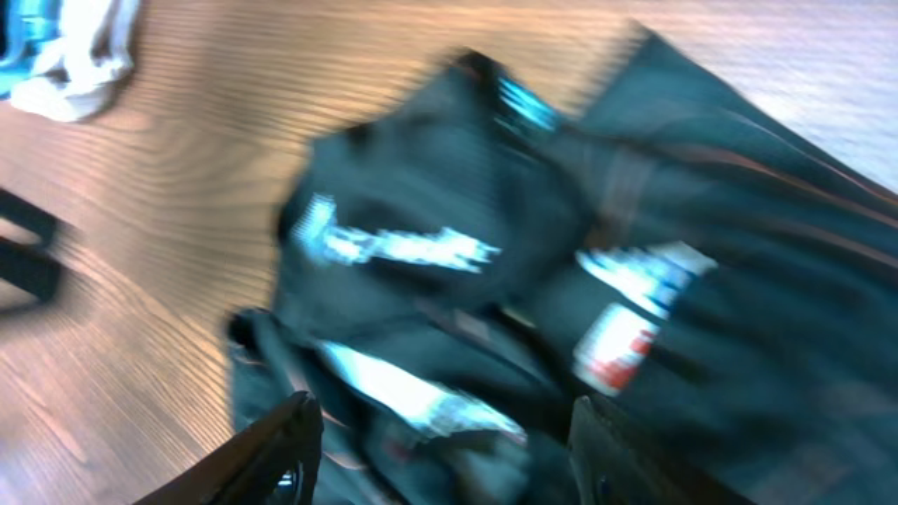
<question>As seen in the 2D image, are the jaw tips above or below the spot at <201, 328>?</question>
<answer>The jaw tips appear below the spot at <201, 328> in the 2D image.</answer>
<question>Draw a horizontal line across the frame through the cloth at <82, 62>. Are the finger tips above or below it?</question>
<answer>In the frame, the finger tips are below the cloth at <82, 62>.</answer>
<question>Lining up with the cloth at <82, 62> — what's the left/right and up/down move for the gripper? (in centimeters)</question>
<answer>Adjust 25.9 centimeters to the left and 6.0 centimeters up.</answer>
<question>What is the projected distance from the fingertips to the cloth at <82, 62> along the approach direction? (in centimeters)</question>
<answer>Approx. 27.2 centimeters.</answer>
